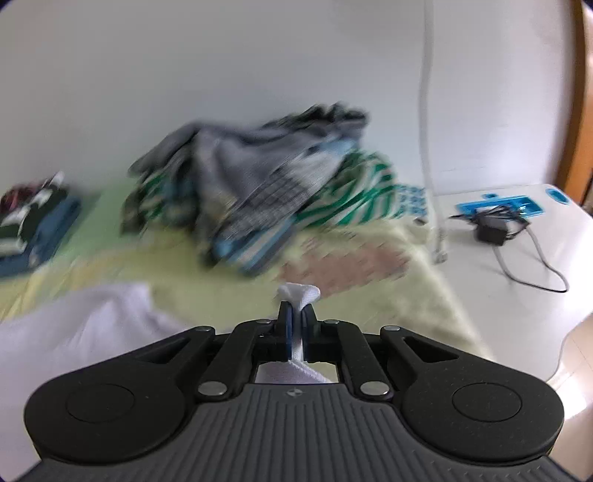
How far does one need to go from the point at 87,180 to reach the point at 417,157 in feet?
2.328

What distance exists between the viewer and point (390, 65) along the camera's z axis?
1.410ft

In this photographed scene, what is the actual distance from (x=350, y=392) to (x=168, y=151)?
34.3 centimetres

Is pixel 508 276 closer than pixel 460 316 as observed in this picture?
No

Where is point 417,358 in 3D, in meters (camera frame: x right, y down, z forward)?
(0.034, 0.033, 0.068)

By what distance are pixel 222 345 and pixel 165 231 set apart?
0.292 meters

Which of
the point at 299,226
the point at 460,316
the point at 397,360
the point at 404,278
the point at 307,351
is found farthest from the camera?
the point at 299,226

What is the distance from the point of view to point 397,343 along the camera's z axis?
3.10 inches

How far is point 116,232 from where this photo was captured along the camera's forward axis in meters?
0.348

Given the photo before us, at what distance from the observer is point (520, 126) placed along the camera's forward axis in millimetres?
546

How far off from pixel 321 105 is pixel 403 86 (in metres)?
0.190

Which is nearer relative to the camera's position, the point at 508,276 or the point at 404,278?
the point at 404,278

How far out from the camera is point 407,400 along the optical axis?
5.1cm

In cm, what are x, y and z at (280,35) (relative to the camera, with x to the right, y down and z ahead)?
(-3.0, -35.4, 37.2)

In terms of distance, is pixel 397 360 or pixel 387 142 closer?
pixel 397 360

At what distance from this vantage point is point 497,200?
56.4cm

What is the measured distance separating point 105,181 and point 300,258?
45.1 centimetres

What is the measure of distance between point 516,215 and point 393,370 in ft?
2.143

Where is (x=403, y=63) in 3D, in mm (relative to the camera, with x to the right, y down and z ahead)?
(209, -354, 430)

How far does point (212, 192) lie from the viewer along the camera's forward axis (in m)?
0.250

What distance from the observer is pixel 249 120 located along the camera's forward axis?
1.484 ft

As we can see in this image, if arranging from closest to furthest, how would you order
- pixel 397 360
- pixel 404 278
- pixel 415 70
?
pixel 397 360 < pixel 404 278 < pixel 415 70

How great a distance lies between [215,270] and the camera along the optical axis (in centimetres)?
26.7
